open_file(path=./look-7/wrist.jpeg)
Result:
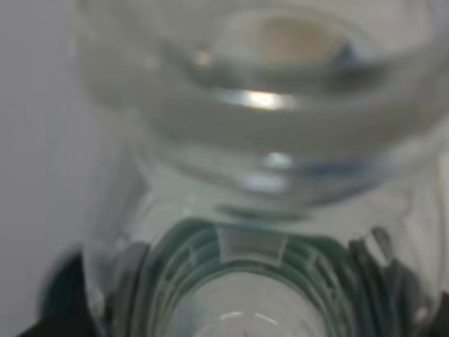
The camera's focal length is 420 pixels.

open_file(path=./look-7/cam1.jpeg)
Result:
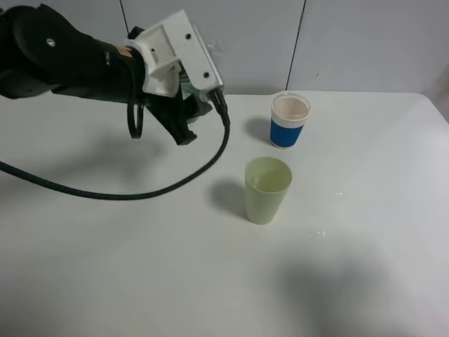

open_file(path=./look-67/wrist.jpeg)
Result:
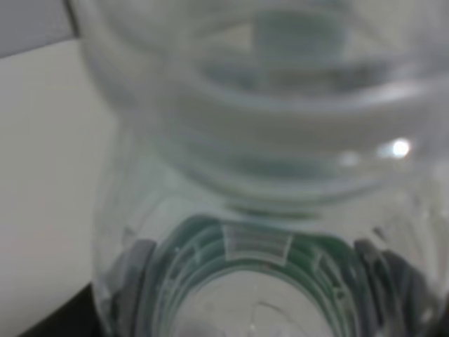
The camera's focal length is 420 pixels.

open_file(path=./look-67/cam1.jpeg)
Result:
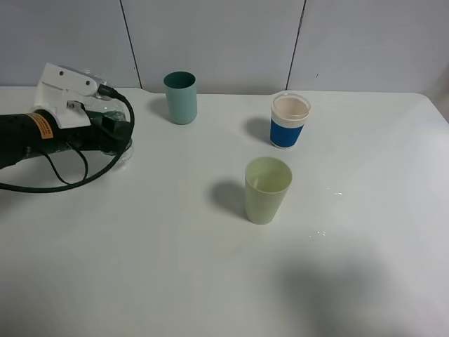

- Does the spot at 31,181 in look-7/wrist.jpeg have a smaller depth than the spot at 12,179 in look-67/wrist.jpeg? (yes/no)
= No.
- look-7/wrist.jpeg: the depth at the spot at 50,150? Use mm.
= 292
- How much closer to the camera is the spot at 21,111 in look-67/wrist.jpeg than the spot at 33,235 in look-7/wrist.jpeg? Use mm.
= 72
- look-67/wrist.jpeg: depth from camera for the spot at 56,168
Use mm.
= 198
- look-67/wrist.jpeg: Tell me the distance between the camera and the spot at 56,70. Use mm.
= 241
